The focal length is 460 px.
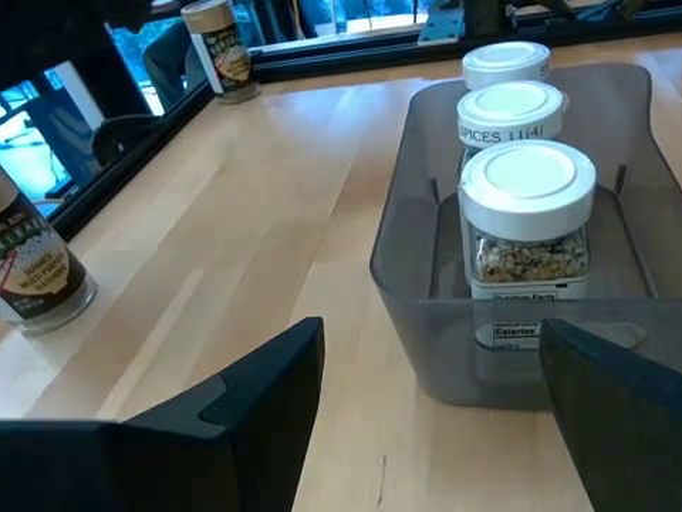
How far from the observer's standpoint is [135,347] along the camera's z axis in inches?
11.79

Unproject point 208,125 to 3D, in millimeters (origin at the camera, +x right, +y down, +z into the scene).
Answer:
(-157, -154, 560)

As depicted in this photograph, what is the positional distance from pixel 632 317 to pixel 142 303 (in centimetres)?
30.0

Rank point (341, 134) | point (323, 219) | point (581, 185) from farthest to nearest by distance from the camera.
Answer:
1. point (341, 134)
2. point (323, 219)
3. point (581, 185)

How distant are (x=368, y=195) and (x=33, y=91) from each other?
9.495ft

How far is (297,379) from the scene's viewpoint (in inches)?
3.34

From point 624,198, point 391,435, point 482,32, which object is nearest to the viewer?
point 391,435

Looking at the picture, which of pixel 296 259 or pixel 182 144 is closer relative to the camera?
pixel 296 259

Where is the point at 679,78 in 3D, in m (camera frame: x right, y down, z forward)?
(0.311, -0.163, 0.396)

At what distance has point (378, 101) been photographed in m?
0.502

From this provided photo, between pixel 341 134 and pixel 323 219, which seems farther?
pixel 341 134

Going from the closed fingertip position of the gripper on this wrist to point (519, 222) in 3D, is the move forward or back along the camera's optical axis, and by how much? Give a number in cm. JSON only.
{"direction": "forward", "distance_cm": 3.5}

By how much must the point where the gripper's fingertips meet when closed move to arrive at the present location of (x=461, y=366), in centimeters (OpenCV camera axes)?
(3.1, 2.6, 7.9)

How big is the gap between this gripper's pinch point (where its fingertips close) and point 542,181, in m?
0.076

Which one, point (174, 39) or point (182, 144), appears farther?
point (174, 39)

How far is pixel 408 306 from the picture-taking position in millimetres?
166

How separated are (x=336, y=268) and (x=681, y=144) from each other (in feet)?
0.901

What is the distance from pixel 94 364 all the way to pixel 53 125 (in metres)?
2.689

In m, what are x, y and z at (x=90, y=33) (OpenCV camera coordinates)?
(-0.126, -0.112, 0.242)

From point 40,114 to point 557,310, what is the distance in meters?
2.940

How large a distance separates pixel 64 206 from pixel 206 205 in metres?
0.137

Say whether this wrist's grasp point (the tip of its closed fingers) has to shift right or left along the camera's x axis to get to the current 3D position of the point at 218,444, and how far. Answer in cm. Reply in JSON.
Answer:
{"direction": "left", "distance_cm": 3.4}

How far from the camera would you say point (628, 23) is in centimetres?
48.1

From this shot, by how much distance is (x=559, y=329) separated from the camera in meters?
0.094

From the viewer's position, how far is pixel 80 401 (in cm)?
27.5

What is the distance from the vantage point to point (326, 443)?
0.716ft

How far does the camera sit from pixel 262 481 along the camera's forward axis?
0.231ft
